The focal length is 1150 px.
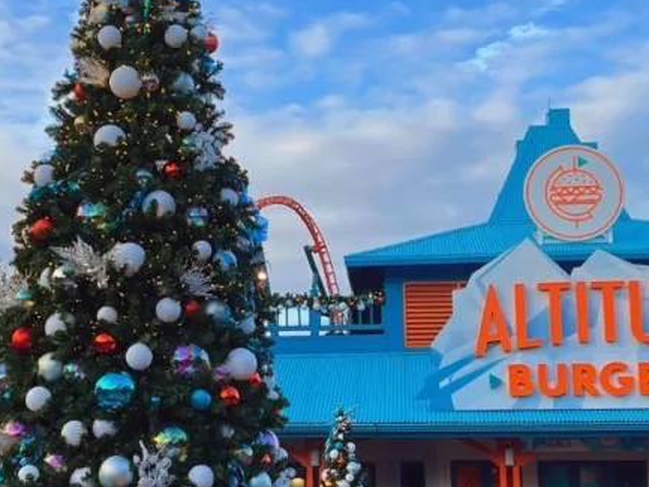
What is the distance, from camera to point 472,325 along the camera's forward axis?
1971cm

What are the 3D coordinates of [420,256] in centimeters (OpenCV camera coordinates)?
(179, 25, 2207)

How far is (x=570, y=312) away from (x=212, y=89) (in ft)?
42.2

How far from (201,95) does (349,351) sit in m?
14.5

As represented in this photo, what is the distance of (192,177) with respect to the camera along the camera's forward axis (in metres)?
7.55

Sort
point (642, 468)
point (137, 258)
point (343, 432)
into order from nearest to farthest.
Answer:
point (137, 258), point (343, 432), point (642, 468)

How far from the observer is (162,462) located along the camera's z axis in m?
6.96

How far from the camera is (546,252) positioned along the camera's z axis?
2156 cm

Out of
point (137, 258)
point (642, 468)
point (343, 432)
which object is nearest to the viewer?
point (137, 258)

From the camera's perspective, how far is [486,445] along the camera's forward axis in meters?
19.3

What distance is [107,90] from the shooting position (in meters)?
7.62

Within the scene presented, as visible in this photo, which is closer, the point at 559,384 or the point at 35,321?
the point at 35,321

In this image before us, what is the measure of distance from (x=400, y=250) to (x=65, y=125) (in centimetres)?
1512

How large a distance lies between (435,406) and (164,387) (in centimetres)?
1289

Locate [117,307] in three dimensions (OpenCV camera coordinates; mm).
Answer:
(-1344, 420, 7364)

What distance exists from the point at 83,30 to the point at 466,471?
15.5 m

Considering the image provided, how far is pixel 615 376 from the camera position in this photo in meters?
19.3

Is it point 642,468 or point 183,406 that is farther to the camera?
point 642,468

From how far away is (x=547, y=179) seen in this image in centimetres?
2167

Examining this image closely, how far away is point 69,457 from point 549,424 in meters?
12.8

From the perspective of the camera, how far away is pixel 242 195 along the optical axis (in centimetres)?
781

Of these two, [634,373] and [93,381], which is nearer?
[93,381]

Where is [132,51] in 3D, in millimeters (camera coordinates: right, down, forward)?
(-1293, -1295, 7623)
